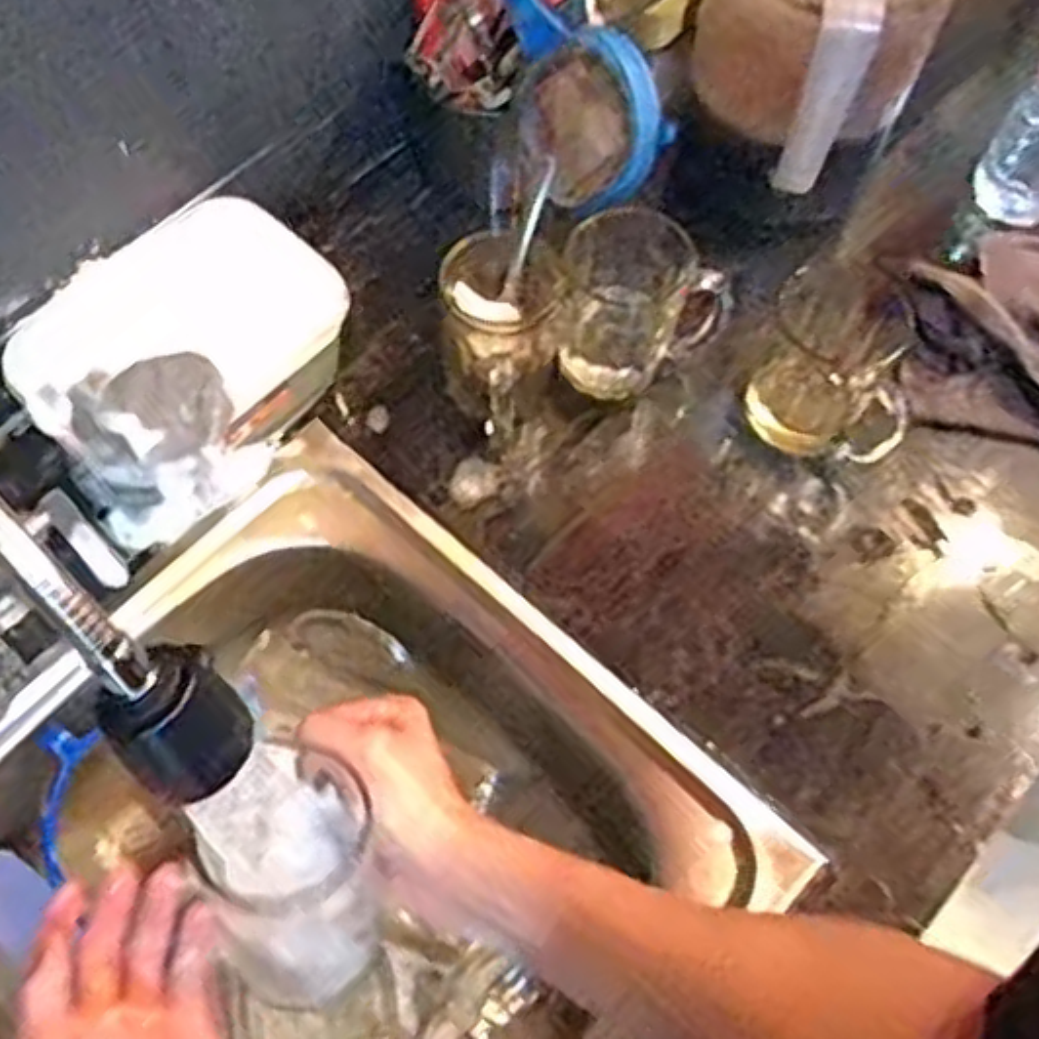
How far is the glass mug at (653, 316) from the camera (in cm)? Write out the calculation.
Edge pixels: (626, 205), (626, 400)
Physical size ~ 12.6 cm
Apparent size = 400 - 205 = 195 px
Focal length ~ 1150 px
Depth = focal length * physical size / apparent size = 1150 * 12.6 / 195 = 74.3 cm
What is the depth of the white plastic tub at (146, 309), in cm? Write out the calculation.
Edge pixels: (10, 333), (341, 331)
Physical size ~ 21.6 cm
Apparent size = sqrt((341 - 10)**2 + (333 - 331)**2) = 331 px
Depth = focal length * physical size / apparent size = 1150 * 21.6 / 331 = 75.0 cm
